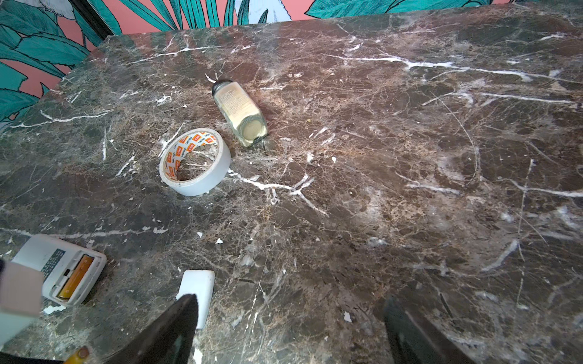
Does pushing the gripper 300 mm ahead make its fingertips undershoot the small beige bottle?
nope
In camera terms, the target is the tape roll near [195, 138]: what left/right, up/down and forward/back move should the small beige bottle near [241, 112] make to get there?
left by 77 mm, down by 21 mm, forward by 39 mm
